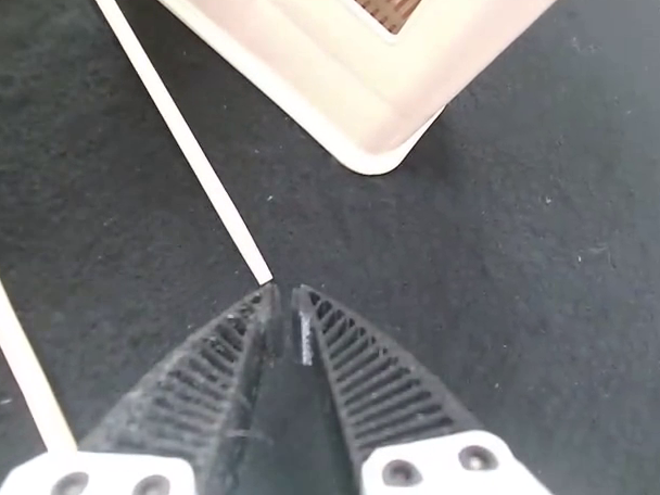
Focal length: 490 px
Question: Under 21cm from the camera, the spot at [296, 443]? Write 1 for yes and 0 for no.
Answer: 1

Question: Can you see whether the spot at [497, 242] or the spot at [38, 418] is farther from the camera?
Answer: the spot at [497, 242]

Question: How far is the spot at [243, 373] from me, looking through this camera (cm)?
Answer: around 10.1cm

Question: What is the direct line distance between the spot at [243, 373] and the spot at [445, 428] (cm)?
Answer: around 4.1cm

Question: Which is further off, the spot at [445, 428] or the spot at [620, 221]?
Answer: the spot at [620, 221]

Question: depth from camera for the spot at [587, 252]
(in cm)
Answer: around 21.9cm

